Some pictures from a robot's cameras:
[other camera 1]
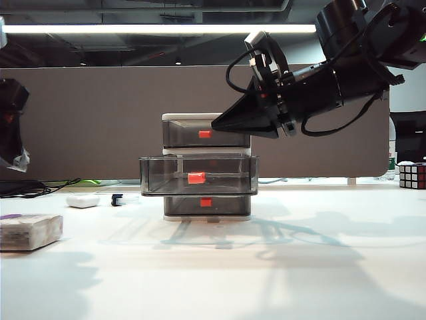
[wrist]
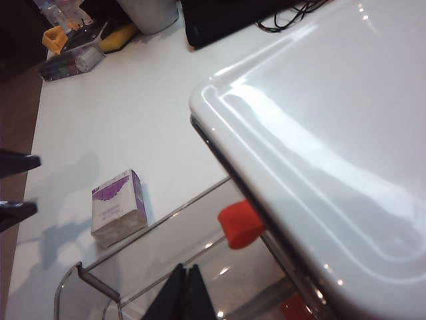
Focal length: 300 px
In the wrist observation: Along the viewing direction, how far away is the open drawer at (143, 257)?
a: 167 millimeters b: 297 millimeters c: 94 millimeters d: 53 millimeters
b
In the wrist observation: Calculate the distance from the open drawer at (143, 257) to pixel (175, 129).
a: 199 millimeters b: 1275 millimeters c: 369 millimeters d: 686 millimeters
a
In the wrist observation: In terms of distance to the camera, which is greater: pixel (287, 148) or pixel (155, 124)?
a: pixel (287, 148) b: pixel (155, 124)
b
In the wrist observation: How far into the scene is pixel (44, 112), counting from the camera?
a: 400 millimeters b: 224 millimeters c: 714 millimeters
c
